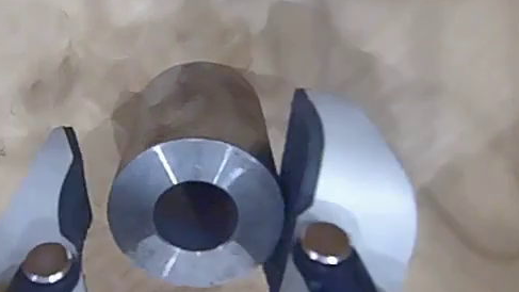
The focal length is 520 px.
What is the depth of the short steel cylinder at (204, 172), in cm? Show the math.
Actual size ≈ 3.3 cm
Endpoints: (110, 193), (272, 158)
Size in pixels = √((272 - 110)² + (193 - 158)²) = 166 px
Depth = focal length × actual size / size in pixels = 520 × 3.3 / 166 = 10.3 cm
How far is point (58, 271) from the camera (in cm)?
8.4
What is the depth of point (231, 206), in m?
0.10
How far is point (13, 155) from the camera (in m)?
0.16
